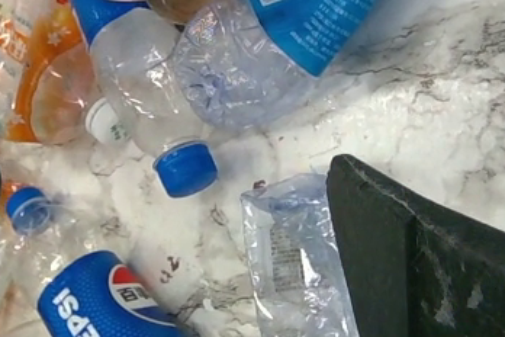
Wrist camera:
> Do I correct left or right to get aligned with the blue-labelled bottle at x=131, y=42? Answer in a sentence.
The lateral correction needed for the blue-labelled bottle at x=131, y=42 is to the left.
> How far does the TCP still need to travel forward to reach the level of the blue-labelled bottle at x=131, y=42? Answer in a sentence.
The along-axis distance from the fingertips to the blue-labelled bottle at x=131, y=42 works out to 5.8 inches.
